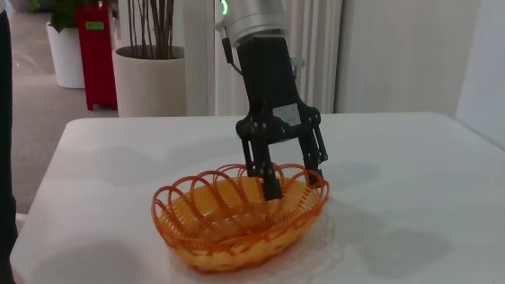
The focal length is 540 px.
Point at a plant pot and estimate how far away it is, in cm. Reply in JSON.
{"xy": [65, 42], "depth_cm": 343.7}
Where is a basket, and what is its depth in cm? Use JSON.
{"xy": [214, 217], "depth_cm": 51.9}
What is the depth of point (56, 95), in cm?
349.4
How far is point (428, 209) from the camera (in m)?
0.572
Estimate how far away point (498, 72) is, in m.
0.779
